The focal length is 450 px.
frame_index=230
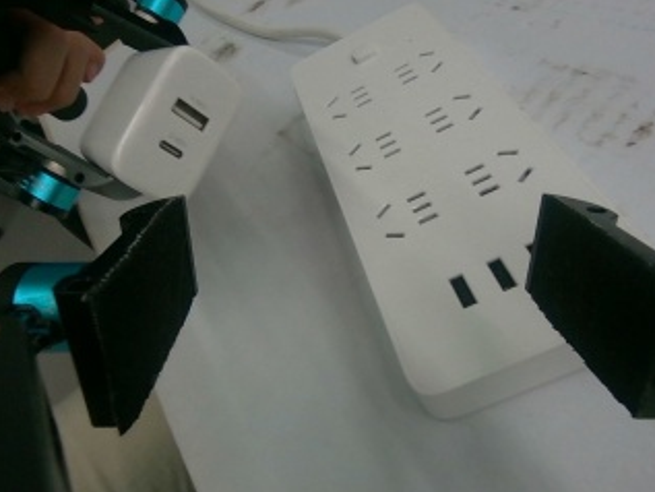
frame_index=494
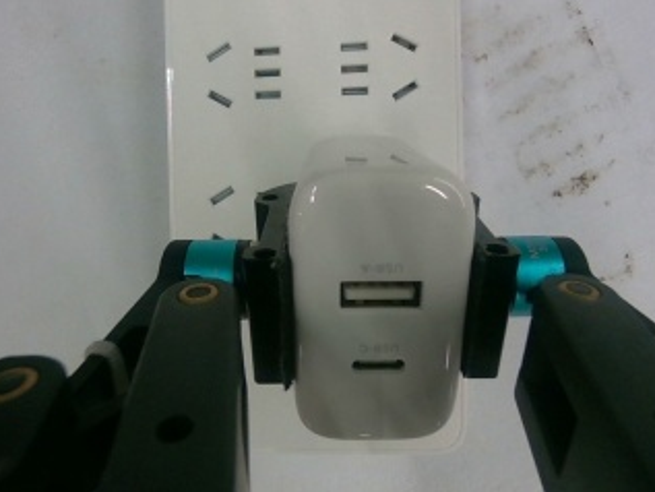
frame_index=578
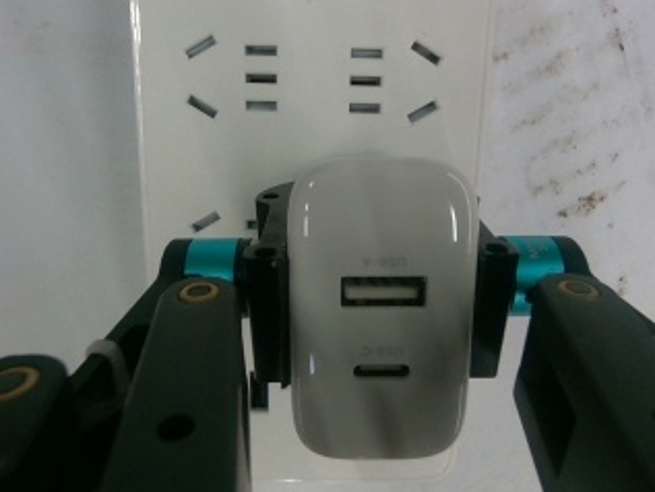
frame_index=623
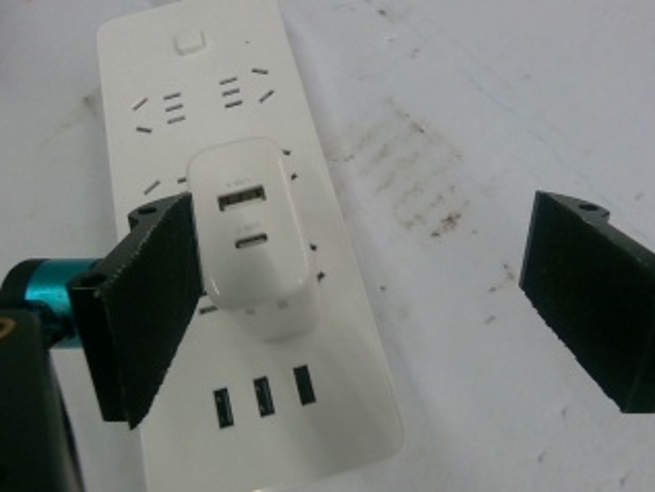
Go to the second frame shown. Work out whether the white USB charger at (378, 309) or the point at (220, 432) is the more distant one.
The white USB charger at (378, 309).
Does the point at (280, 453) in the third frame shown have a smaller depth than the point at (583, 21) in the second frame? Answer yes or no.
Yes.
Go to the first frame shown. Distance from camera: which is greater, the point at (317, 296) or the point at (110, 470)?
The point at (110, 470).
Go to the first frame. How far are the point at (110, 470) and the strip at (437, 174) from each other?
~34.1 centimeters.
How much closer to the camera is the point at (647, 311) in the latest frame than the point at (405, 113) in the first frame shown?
14.0 centimeters.
